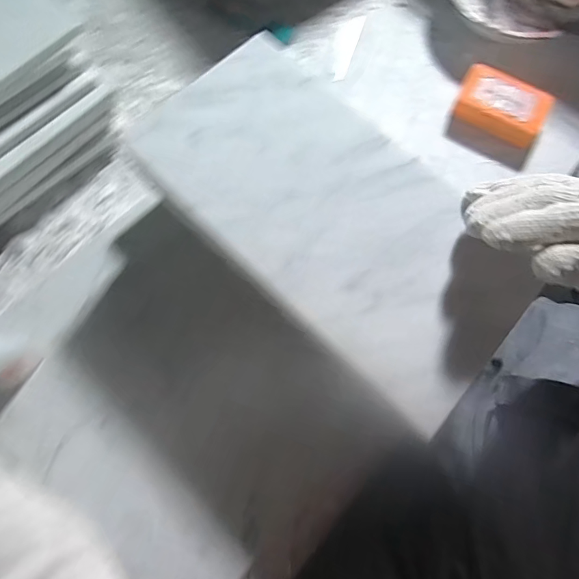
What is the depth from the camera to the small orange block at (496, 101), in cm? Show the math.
Opposite edges: (461, 85), (544, 125)
Real size parallel to the image plane ~ 10.1 cm
Apparent size = sqrt((544 - 461)**2 + (125 - 85)**2) = 92 px
Focal length ~ 440 px
Depth = focal length * real size / apparent size = 440 * 10.1 / 92 = 48.3 cm
